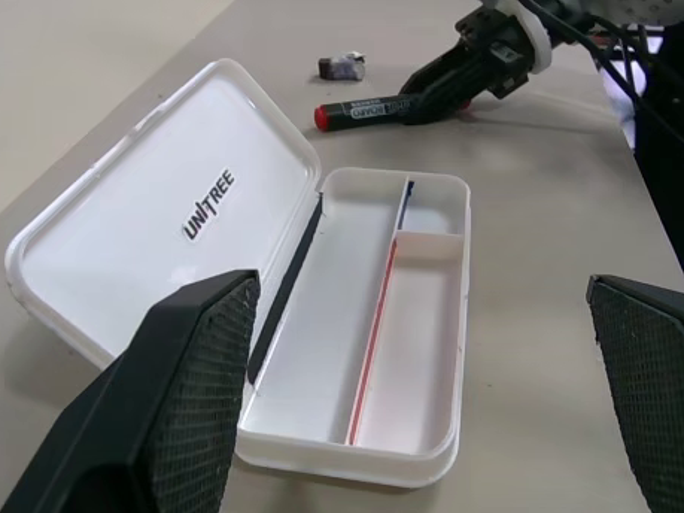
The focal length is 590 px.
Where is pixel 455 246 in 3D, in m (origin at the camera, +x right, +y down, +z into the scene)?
(0.059, -0.005, 0.305)

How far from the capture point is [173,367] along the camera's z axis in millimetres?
69

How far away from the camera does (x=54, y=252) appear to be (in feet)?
0.629

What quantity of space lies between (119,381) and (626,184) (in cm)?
36.6

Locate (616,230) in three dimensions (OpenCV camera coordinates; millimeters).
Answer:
(157, -15, 325)

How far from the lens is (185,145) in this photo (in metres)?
0.254

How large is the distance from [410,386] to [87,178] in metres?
0.144

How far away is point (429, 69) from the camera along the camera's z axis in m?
0.432

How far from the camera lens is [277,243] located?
0.285 metres

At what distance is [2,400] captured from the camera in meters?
0.245

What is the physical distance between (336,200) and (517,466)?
189 mm

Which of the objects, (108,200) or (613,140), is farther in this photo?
(613,140)

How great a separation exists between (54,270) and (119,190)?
43 mm

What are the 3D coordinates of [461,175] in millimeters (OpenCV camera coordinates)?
(77, -52, 375)

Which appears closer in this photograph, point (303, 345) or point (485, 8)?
point (303, 345)

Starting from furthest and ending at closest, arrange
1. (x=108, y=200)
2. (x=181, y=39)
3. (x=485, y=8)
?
(x=181, y=39), (x=485, y=8), (x=108, y=200)

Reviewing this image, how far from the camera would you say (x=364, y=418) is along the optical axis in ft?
0.753

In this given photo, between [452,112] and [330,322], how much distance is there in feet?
0.757

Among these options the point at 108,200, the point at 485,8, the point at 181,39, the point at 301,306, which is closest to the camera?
the point at 108,200

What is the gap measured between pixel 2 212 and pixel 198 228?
18.3 cm

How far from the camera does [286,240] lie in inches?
11.54

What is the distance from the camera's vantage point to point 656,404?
7.6cm

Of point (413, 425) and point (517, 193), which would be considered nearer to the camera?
point (413, 425)
